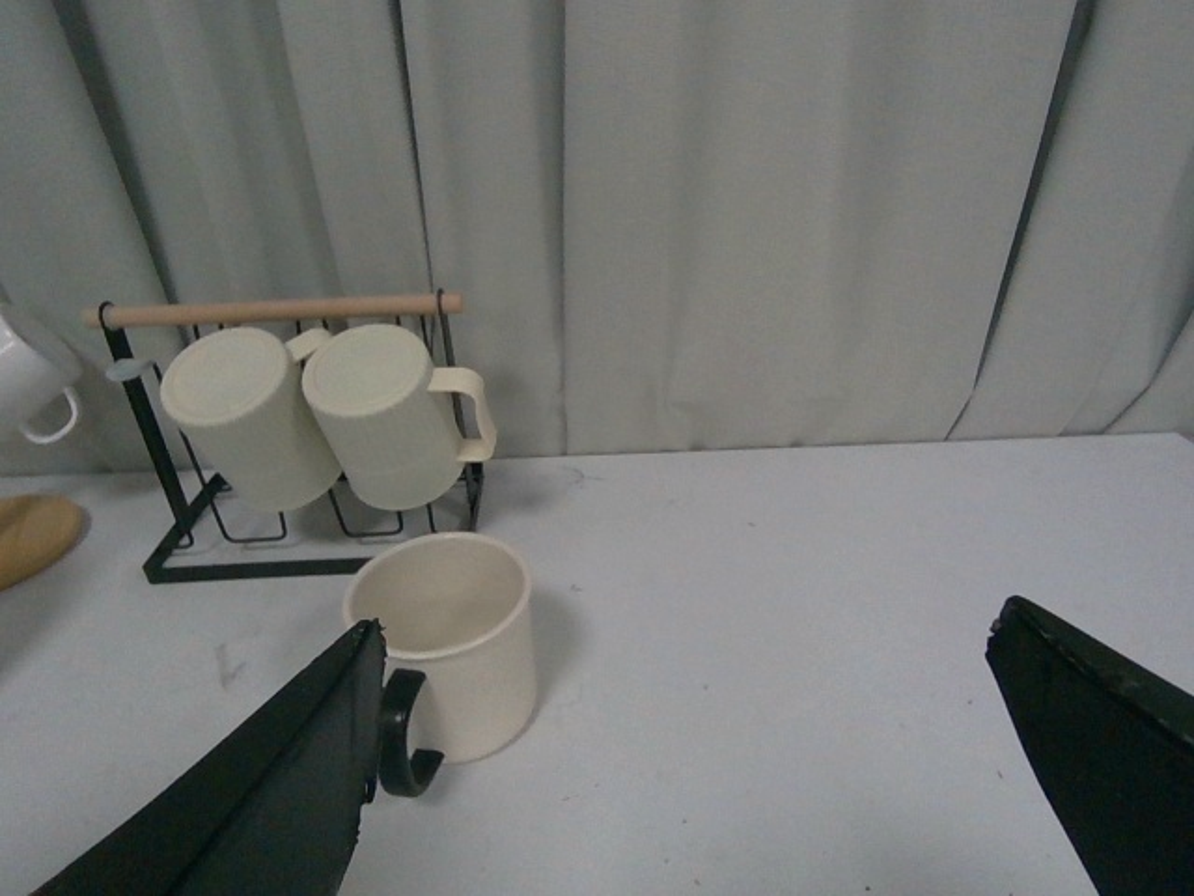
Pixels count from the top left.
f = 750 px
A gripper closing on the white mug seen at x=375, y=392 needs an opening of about 9.5 cm.
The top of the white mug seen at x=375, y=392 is 16.8 cm above the table.
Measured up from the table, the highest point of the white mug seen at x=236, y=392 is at 17.0 cm.
